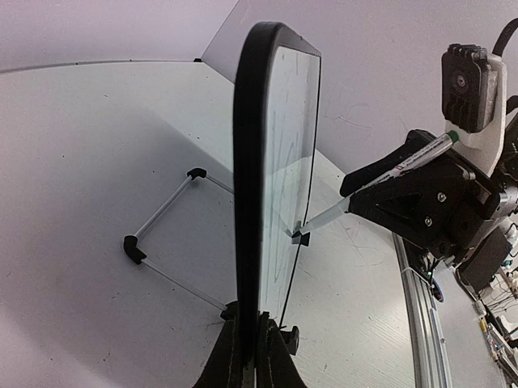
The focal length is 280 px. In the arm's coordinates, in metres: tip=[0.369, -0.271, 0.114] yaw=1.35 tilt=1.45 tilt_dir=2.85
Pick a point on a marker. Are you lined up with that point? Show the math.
Marker: pixel (445, 141)
Where the gripper would land if lowered vertically: (163, 384)
Offset right in the image: about 0.090 m
Offset up in the image: about 0.094 m
Image right, in the arm's axes = (cos(yaw), sin(yaw)) = (cos(1.35), sin(1.35)) = (0.219, 0.976)
Image up, in the arm's axes = (-sin(yaw), cos(yaw)) = (-0.976, 0.219)
Move = offset right * image right + offset up * image up = 0.090 * (0.219, 0.976) + 0.094 * (-0.976, 0.219) = (-0.072, 0.108) m
New position = tip + move = (0.369, -0.271) + (-0.072, 0.108) = (0.297, -0.163) m
Length of the move = sqrt((-0.072)^2 + 0.108^2) = 0.130 m
Lined up (within 0.02 m)? 0.130 >= 0.02, so no
